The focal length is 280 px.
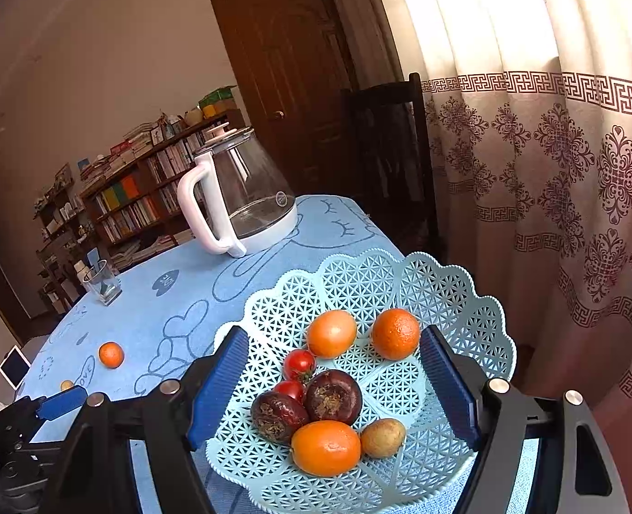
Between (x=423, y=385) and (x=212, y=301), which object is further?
(x=212, y=301)

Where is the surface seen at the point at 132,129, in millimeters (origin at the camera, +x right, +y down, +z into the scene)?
(-1471, -997, 1713)

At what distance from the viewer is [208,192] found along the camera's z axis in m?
0.38

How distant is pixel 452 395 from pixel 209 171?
0.40 m

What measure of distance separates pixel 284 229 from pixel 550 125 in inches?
23.65

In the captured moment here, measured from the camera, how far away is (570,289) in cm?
39.1

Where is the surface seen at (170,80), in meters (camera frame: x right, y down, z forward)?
(-1.094, -1.287, 1.576)

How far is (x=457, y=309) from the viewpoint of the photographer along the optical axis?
0.616 ft

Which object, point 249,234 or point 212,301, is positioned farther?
point 249,234

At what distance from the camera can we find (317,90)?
1.70m

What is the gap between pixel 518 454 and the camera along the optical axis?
0.04 meters

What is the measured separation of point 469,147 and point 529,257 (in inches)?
18.55

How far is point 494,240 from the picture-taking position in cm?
74.9

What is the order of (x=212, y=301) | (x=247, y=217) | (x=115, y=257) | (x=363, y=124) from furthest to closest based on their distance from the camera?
(x=115, y=257) > (x=363, y=124) > (x=247, y=217) > (x=212, y=301)

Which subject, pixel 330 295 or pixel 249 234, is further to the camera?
pixel 249 234

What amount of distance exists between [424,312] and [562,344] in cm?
50.2

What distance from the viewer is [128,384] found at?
0.27 metres

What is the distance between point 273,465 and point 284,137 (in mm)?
1998

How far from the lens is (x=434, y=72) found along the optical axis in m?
0.76

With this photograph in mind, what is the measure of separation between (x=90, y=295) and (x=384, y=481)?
2.487ft

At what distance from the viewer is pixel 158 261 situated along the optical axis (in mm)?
558

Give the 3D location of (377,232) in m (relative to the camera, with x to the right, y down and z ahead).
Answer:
(0.089, -0.036, 0.401)

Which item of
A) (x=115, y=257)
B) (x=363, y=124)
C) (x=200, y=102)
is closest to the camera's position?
(x=363, y=124)
